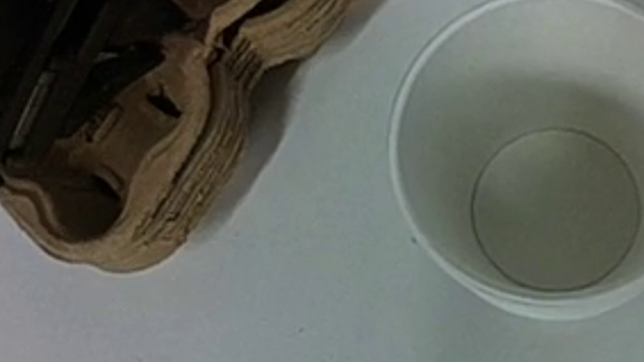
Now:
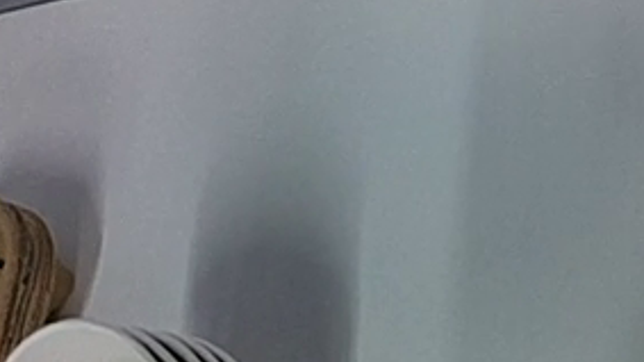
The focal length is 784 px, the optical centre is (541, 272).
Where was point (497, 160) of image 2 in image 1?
out of view
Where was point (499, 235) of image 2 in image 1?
out of view
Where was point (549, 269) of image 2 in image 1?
out of view
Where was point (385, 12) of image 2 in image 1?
out of view
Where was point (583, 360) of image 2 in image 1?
out of view
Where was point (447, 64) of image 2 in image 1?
out of view
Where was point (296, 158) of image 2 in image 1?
out of view
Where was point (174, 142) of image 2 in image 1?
out of view
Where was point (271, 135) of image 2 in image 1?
out of view
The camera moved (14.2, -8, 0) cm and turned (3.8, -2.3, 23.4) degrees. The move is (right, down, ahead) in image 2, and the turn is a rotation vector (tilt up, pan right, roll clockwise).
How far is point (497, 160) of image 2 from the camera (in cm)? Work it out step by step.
Same point in image 1: out of view, so can't triangulate
Depth ≈ 36.1 cm
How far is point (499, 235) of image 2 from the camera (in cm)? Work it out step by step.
Same point in image 1: out of view, so can't triangulate
Depth ≈ 35.3 cm
